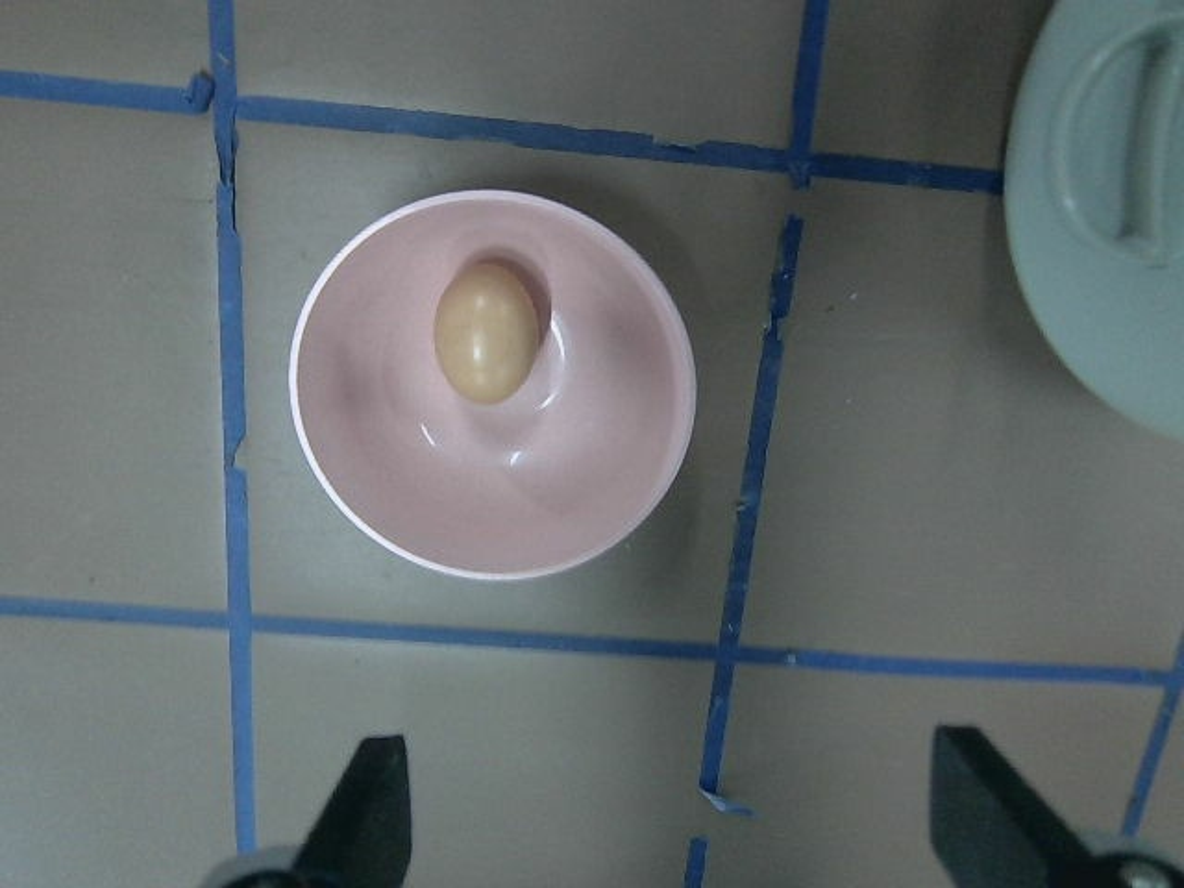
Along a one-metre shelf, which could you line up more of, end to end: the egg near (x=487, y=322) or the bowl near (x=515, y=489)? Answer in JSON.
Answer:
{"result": "the egg"}
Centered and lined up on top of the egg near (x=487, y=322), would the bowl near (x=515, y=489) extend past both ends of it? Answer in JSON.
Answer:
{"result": "yes"}
